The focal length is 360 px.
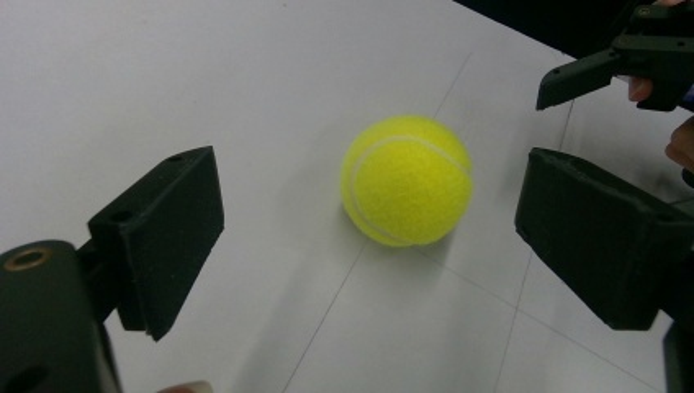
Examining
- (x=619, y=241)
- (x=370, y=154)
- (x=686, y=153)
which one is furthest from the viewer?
(x=686, y=153)

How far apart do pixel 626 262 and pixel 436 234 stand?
105 mm

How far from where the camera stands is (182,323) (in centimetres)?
16.6

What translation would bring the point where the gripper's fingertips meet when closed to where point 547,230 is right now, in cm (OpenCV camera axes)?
(4.4, 1.3, -2.1)

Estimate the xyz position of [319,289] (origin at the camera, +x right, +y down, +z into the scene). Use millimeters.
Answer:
(-14, 48, 186)

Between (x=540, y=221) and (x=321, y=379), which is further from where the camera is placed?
(x=321, y=379)

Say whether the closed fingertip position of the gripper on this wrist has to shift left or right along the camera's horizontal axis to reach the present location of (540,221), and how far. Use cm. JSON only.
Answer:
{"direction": "right", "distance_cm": 4.4}

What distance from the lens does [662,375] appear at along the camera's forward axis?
197 mm

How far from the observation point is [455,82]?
28.2 cm

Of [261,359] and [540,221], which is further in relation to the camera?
[261,359]

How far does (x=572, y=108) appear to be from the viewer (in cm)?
29.2

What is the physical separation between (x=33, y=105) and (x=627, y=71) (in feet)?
1.09

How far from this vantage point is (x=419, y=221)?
0.529ft

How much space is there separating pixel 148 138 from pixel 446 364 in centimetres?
20.7

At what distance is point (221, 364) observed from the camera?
16.1 cm

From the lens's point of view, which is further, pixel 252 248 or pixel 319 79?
pixel 319 79

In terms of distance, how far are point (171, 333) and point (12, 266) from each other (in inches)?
4.58

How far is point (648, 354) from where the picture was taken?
0.20 meters

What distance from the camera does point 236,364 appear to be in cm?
16.2

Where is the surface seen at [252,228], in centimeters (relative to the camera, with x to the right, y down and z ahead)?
(-5.2, 1.7, 19.4)

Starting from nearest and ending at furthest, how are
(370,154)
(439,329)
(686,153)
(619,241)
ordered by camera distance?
(619,241) < (370,154) < (439,329) < (686,153)

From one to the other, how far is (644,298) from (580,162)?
0.03 meters

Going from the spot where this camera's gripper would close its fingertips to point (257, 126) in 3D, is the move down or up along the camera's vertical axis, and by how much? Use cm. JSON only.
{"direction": "up", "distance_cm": 4.0}

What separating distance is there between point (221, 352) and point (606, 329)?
8.39 inches

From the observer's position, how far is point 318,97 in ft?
0.81

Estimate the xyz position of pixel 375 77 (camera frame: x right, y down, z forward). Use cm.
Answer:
(2.1, -9.0, 26.8)

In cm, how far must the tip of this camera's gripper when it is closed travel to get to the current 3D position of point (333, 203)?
10.5
